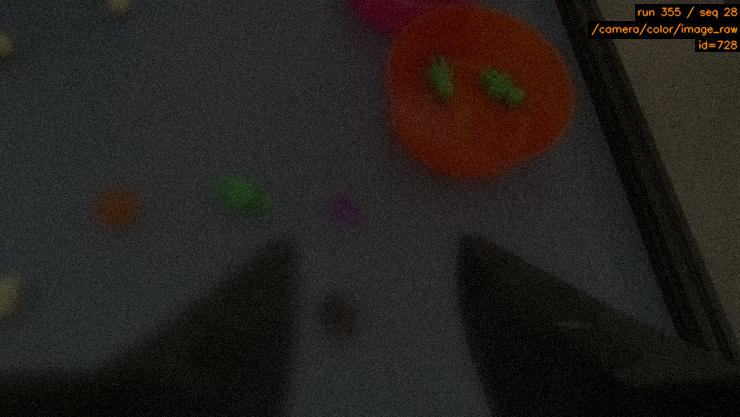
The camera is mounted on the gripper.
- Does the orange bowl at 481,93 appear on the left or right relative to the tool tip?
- In this image, the orange bowl at 481,93 sits on the gripper's right.
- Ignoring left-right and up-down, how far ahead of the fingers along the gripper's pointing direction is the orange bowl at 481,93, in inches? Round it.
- In the gripper's forward direction, the gap from the tips to the orange bowl at 481,93 measures 11 inches.
